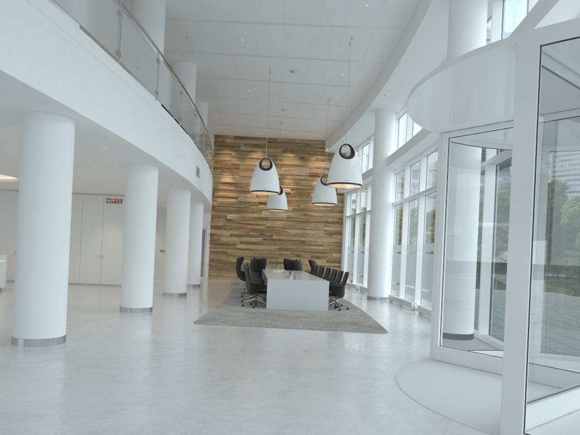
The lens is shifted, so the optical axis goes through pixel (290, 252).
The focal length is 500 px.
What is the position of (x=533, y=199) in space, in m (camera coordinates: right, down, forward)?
(1.87, -0.41, 3.85)

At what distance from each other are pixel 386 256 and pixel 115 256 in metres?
9.04

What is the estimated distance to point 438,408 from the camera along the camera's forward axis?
15.2 ft

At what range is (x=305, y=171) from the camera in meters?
23.4

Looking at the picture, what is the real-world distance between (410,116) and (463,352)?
3087 millimetres

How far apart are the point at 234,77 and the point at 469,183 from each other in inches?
423

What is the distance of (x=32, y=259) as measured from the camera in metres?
6.59

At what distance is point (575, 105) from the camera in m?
3.68

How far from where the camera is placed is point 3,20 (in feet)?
16.7

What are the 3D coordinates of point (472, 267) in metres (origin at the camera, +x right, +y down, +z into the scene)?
(2.37, 0.19, 6.53)

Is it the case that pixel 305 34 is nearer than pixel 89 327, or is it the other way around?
pixel 89 327

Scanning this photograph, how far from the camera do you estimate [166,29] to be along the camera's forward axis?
12274mm

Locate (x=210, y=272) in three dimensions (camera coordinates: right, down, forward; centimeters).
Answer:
(-366, 92, 2324)

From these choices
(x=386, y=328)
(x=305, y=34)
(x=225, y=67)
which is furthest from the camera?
(x=225, y=67)

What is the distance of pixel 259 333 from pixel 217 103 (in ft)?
39.7

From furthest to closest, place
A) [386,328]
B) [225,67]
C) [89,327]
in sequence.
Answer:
[225,67], [386,328], [89,327]

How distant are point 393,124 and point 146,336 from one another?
11.4 metres

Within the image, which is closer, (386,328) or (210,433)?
(210,433)

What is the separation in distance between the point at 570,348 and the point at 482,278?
2.82m

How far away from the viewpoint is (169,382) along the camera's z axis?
16.9 feet

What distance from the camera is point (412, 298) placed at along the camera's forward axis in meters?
14.6

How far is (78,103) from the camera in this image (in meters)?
6.58
